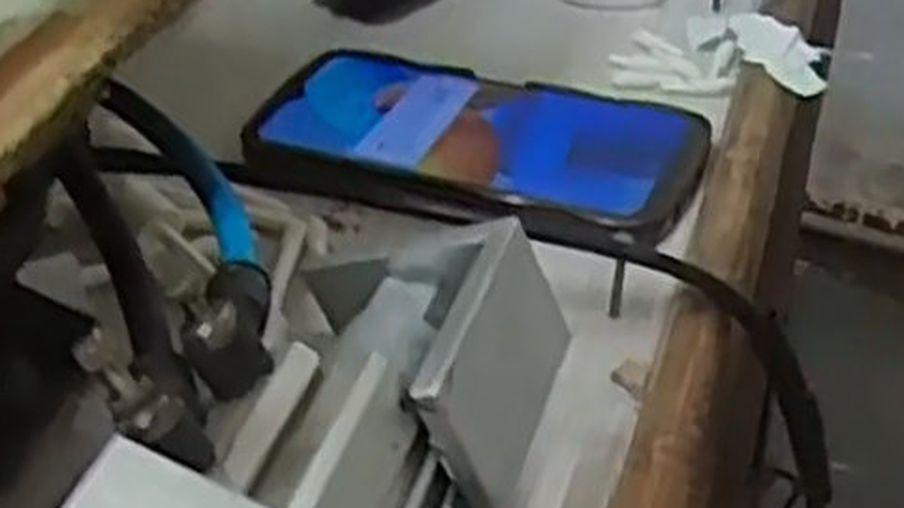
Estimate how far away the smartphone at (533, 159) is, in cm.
51.1
